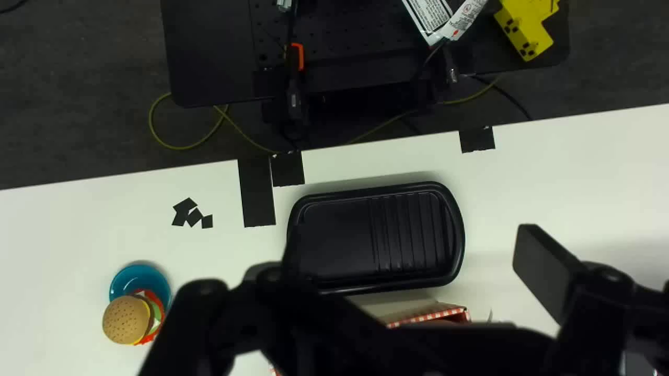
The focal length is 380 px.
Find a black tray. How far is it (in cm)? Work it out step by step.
Location: (379, 243)
Edge pixels: (368, 188), (378, 291)
Size in the image = √((378 - 368)² + (291 - 188)²) = 103 px
Actual size ≈ 15.1 cm
Distance from the camera = focal length · actual size / size in the image = 380 · 15.1 / 103 = 55.7 cm
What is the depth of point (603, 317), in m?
0.09
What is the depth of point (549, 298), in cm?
13.3
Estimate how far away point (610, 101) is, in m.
1.34
